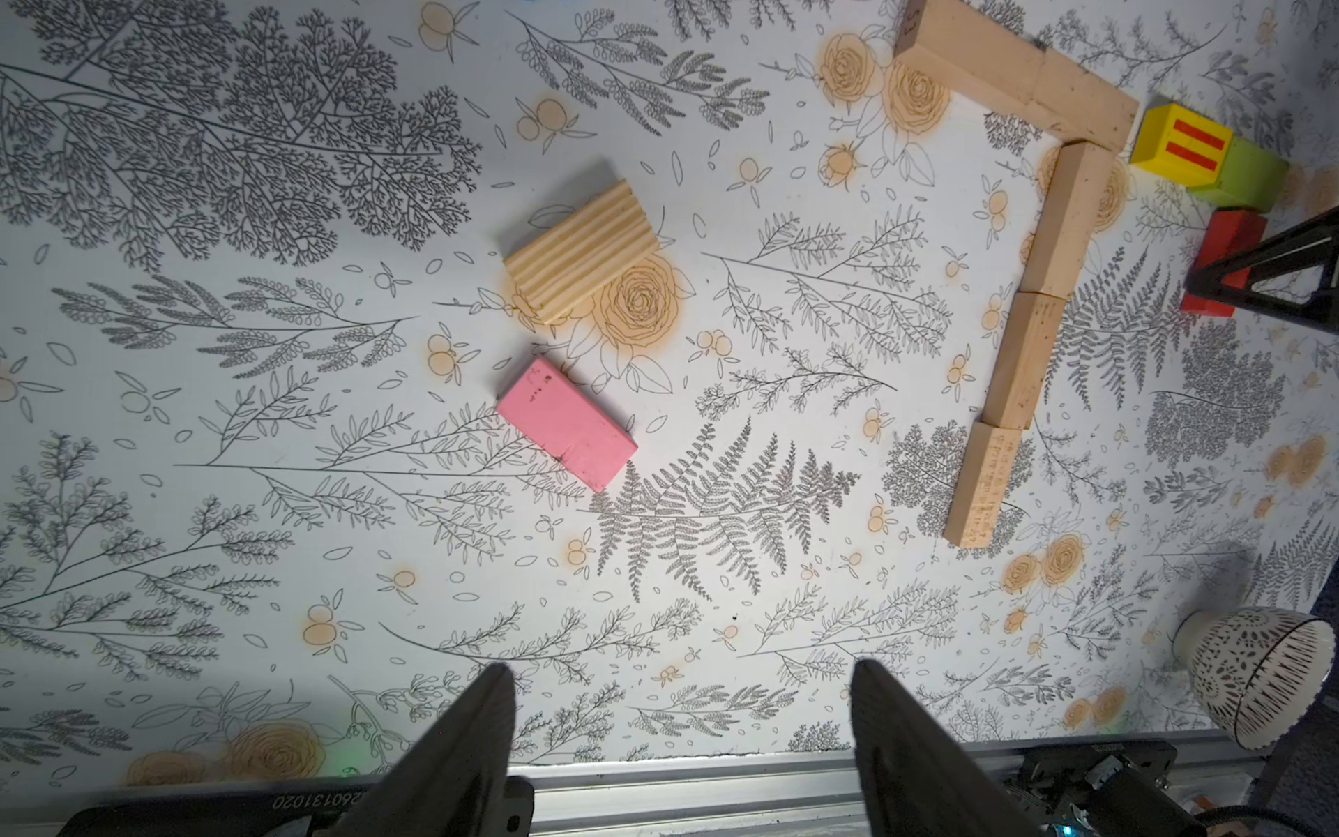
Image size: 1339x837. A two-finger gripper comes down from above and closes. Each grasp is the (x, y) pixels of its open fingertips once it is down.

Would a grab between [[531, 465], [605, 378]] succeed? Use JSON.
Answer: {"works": true}

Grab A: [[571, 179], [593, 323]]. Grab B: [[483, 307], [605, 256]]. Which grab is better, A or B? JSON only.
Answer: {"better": "A", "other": "finger_hits_object"}

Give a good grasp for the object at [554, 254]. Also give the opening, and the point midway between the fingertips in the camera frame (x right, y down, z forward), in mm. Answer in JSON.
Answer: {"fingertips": [[547, 196], [614, 309]], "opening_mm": 51, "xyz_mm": [-41, -66, 205]}

